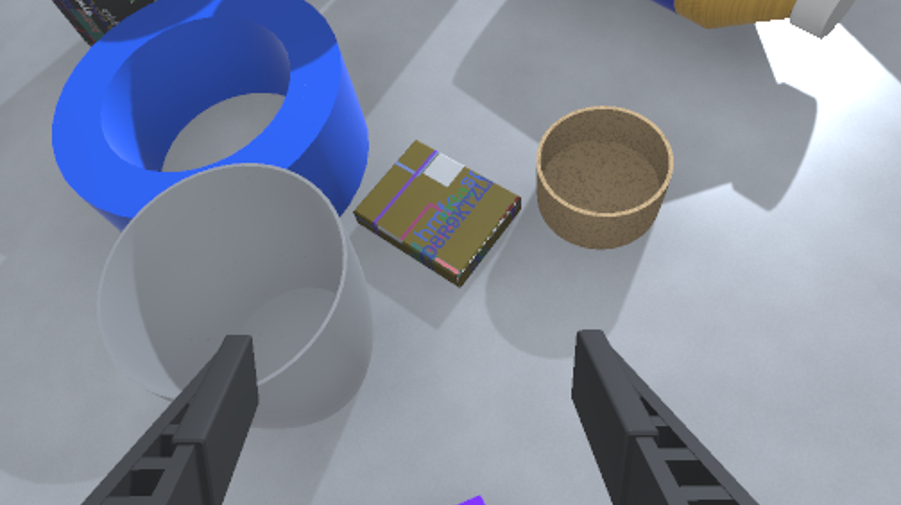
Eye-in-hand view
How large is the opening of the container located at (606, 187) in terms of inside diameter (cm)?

4.5

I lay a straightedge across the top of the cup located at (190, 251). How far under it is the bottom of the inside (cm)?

7.1

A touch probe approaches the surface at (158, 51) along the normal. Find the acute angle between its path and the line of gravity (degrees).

90

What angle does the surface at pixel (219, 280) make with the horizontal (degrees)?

81

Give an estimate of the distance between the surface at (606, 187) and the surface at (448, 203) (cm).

6.1

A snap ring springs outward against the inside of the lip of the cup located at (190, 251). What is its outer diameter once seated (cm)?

7.0

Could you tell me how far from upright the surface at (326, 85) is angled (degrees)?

90

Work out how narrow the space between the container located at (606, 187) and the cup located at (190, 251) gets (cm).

7.3

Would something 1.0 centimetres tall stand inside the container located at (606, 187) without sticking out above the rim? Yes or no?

Yes

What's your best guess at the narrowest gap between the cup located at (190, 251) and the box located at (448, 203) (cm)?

2.6

